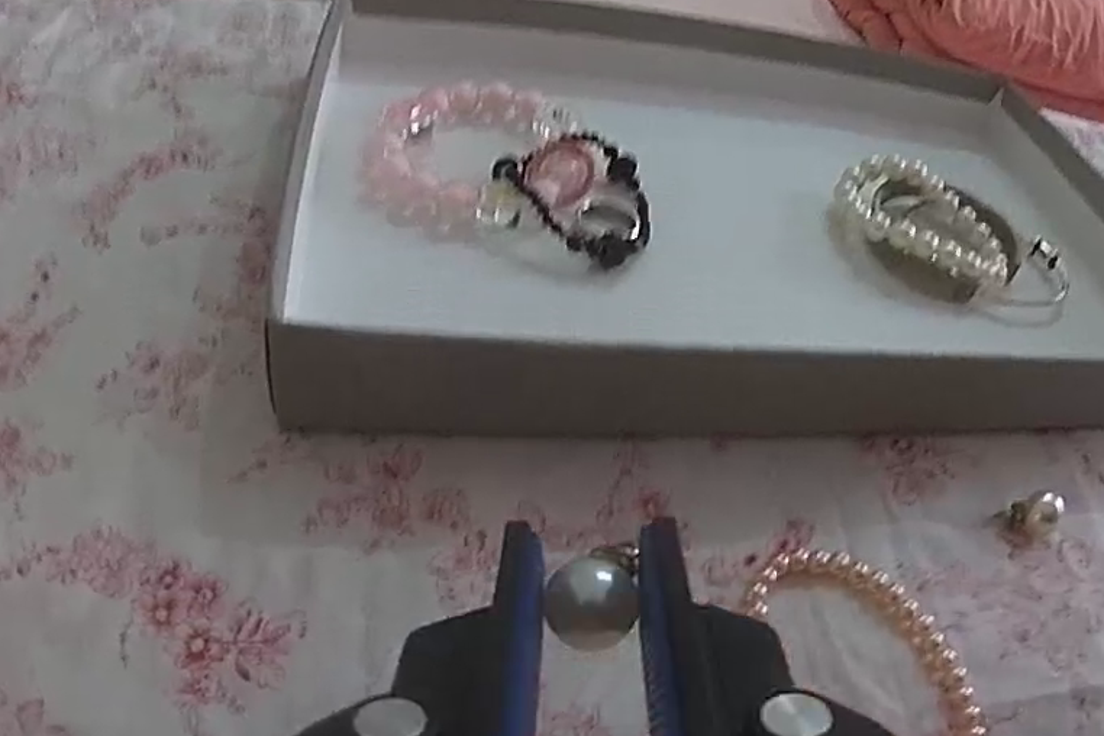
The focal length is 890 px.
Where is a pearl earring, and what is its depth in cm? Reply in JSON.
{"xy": [588, 601], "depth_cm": 11.8}
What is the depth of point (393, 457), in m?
0.210
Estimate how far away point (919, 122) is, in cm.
40.7
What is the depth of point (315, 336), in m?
0.188
